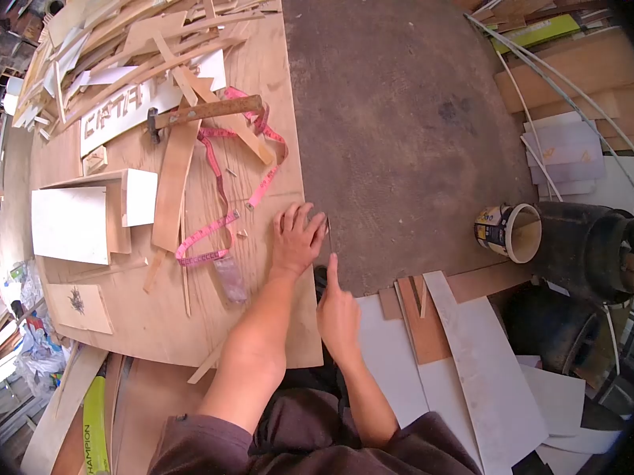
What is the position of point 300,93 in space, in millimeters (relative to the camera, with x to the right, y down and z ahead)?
(-84, -793, 1169)

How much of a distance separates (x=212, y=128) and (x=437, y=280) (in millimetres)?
1314

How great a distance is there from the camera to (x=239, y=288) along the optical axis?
510mm

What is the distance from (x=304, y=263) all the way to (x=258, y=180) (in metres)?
0.202

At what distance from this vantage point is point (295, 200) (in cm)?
50.2

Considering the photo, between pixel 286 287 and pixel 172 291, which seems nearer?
pixel 286 287

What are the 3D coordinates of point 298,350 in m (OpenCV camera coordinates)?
(-0.043, 0.284, 0.563)

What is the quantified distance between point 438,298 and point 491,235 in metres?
0.466

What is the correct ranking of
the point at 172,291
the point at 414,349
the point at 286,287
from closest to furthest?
1. the point at 286,287
2. the point at 172,291
3. the point at 414,349

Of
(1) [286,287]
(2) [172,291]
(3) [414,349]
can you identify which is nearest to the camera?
(1) [286,287]

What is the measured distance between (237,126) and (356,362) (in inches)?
20.68

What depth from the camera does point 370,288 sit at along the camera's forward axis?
4.313 ft

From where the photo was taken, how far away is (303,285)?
0.536 metres

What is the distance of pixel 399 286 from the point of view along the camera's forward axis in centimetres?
129.0

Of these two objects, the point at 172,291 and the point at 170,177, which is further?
the point at 172,291

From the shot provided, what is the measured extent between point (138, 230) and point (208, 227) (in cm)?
20.7

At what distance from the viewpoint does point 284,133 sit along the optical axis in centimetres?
49.5

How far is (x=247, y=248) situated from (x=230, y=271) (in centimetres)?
6.4

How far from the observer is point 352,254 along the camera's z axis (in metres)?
1.299

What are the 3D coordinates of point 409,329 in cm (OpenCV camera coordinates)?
(46.9, 46.5, 110.0)

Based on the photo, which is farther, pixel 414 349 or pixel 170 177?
pixel 414 349

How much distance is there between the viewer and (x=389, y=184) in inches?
50.08

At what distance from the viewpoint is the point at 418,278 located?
4.264ft
